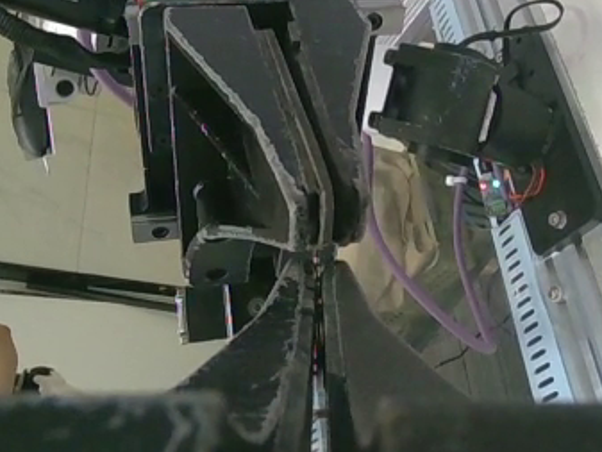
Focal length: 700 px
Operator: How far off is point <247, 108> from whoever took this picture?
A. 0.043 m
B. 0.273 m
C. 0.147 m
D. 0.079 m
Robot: C
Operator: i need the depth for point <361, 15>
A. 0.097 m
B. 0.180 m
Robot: B
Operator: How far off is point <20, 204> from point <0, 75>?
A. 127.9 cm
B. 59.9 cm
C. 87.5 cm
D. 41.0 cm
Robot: B
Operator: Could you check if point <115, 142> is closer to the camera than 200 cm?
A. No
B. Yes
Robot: A
